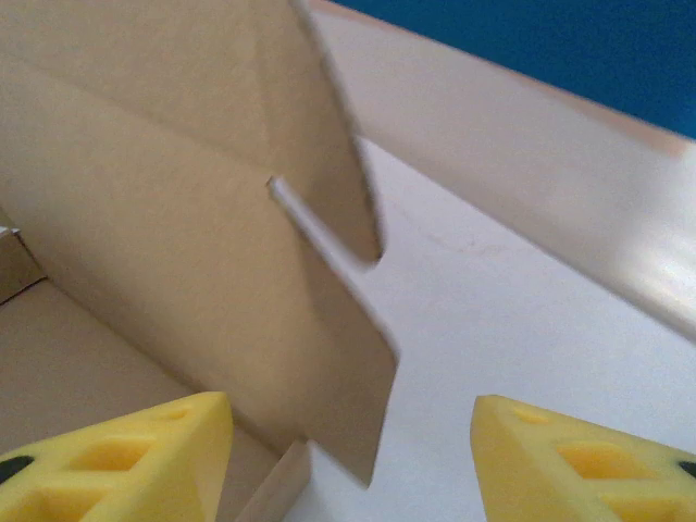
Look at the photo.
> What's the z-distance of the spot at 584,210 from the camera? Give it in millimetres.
Roughly 359 mm.
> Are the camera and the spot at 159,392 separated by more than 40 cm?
No.
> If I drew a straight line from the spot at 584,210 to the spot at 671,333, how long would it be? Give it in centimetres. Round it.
The distance is about 12 cm.
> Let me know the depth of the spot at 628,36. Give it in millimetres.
It's 280 mm away.
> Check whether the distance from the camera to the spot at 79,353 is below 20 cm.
No.
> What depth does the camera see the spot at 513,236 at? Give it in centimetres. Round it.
The depth is 40 cm.
